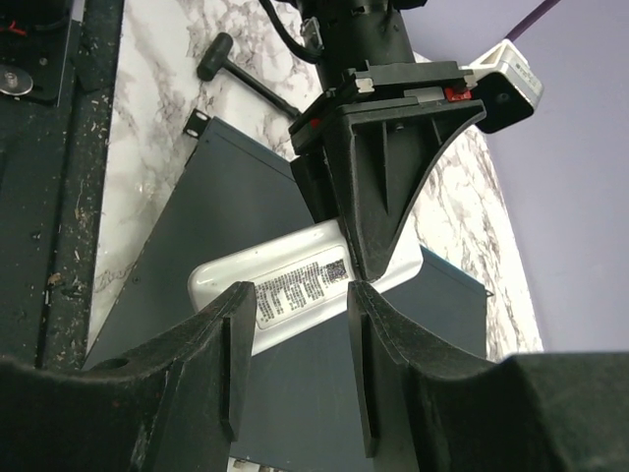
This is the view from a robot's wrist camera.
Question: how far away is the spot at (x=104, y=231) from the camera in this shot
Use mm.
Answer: ~342 mm

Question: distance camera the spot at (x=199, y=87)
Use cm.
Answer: ~45.1 cm

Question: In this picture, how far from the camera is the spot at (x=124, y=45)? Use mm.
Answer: ~413 mm

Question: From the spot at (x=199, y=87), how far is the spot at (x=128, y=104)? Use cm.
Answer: ~8.9 cm

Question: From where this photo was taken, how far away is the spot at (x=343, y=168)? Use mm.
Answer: ~190 mm

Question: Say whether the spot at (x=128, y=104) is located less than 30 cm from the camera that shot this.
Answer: No

